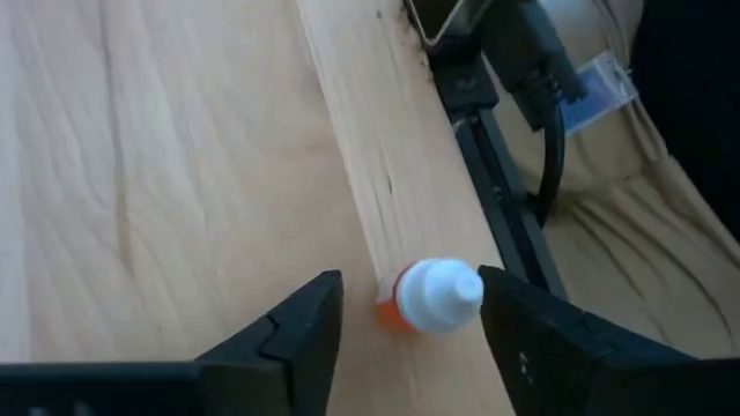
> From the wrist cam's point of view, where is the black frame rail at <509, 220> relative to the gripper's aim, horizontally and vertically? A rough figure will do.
Slide 4 centimeters to the right and 1 centimeter up.
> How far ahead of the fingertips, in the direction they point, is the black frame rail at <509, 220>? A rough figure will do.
Estimated 3 centimeters.
